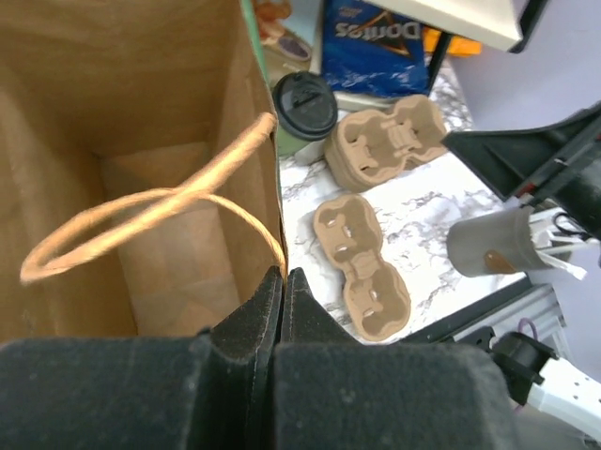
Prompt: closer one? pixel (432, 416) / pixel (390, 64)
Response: Pixel (432, 416)

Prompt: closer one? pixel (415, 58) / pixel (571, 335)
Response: Pixel (415, 58)

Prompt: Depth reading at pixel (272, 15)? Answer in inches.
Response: 20.3 inches

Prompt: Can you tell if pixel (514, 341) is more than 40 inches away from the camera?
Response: No

